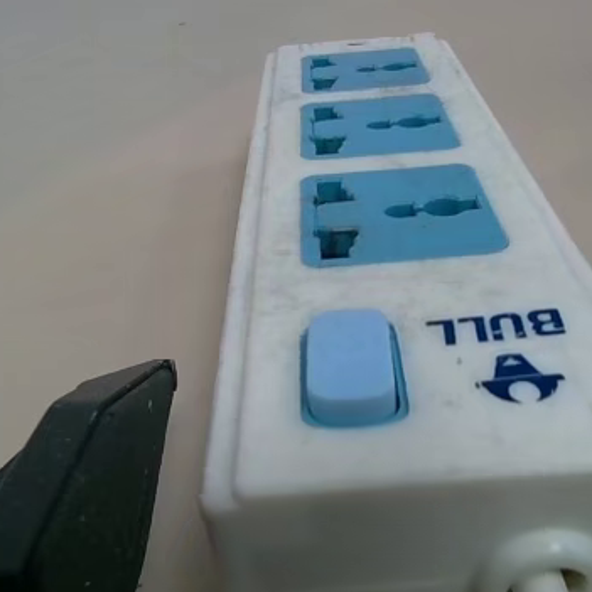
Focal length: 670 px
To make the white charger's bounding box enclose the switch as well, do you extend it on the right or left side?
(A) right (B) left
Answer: B
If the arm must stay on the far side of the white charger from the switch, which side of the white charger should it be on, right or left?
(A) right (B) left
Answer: A
